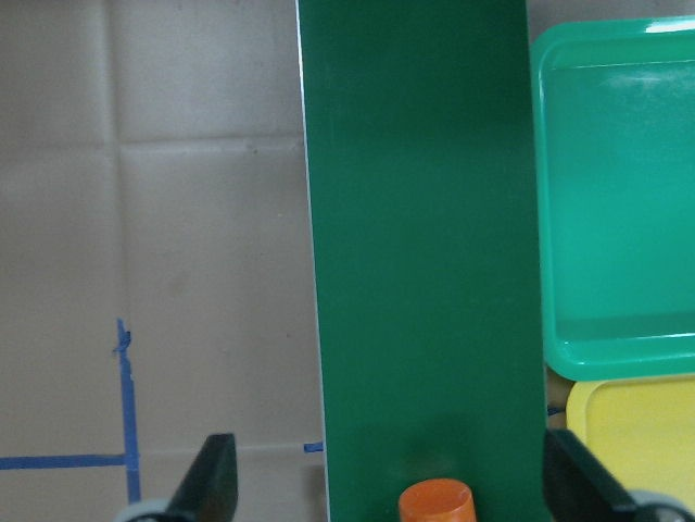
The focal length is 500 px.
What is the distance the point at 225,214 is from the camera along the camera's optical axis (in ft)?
1.301

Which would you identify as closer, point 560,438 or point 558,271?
point 560,438

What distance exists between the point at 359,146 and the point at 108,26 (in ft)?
0.773

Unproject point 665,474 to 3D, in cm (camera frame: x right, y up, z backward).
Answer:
(25.3, -17.7, -40.6)

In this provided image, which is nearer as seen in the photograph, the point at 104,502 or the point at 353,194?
the point at 353,194

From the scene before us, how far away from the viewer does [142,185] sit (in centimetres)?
39.6

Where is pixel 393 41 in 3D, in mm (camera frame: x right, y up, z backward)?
(25, 138, -321)

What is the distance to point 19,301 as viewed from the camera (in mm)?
398

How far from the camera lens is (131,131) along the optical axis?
0.394 m

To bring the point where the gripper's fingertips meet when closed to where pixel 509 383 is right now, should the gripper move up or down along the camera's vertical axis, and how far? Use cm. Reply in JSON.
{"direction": "down", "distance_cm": 2.3}

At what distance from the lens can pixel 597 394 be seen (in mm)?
402

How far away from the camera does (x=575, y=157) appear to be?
0.396 metres

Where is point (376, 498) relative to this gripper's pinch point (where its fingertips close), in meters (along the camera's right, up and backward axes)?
(0.004, -0.099, -0.171)

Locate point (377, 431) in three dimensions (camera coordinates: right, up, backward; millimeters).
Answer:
(15, -114, -329)

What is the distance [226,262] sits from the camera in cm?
39.8

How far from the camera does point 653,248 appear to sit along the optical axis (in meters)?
0.397

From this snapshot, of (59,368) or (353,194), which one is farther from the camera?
(59,368)

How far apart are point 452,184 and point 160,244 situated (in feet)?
0.760

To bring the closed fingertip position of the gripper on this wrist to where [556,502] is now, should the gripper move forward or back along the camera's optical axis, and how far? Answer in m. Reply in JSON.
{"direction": "back", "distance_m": 0.024}

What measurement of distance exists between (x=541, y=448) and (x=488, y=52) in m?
0.261

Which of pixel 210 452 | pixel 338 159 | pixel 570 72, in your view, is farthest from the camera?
pixel 570 72

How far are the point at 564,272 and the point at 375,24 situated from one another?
0.769 ft

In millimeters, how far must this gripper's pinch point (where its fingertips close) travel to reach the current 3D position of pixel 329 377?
170

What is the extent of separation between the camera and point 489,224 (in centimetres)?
32.7

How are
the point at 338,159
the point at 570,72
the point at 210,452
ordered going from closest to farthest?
the point at 210,452
the point at 338,159
the point at 570,72

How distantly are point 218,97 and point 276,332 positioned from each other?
190 mm

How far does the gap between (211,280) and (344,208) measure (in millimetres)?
140
